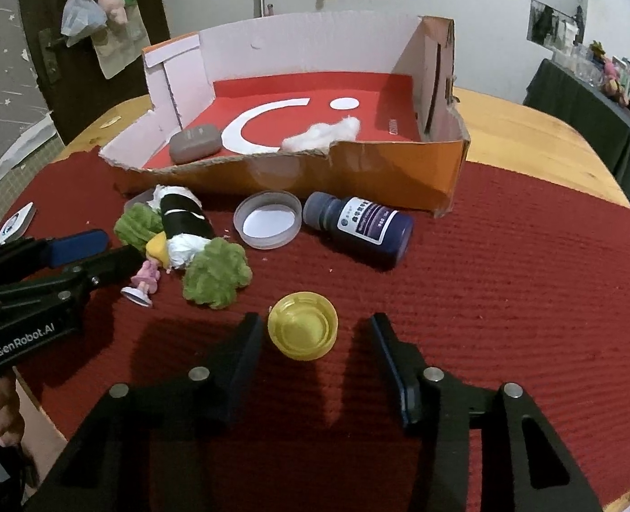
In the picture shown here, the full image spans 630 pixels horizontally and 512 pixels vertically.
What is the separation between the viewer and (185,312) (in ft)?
0.454

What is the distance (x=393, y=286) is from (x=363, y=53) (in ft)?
0.873

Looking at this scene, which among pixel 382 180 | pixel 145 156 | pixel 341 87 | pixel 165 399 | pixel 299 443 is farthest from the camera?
pixel 341 87

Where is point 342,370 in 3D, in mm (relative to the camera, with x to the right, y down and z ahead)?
(12, 51, 117)

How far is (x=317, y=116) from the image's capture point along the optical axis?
256mm

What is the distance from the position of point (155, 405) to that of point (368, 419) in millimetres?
83

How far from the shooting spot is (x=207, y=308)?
14.0 centimetres

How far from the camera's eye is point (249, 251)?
161 millimetres

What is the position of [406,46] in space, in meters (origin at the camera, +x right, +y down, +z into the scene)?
(0.100, -0.228, 0.230)

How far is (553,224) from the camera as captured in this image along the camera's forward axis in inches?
6.17

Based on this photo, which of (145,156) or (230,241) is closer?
(230,241)

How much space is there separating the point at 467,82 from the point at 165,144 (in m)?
1.251

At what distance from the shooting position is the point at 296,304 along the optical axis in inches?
4.82

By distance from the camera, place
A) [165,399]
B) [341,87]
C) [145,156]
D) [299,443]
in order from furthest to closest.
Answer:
[341,87] → [145,156] → [299,443] → [165,399]

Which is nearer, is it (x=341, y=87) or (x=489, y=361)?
(x=489, y=361)

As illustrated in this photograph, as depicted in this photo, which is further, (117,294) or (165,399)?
(117,294)

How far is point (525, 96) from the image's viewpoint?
33.16 inches

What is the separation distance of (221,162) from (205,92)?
0.246 metres

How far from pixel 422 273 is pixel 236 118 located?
0.824 ft

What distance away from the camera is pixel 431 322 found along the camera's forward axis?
0.126 metres

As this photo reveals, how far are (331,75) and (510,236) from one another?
0.856ft

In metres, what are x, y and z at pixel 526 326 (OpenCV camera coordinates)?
(0.115, 0.039, 0.116)

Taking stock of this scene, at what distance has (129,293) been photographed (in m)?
0.134
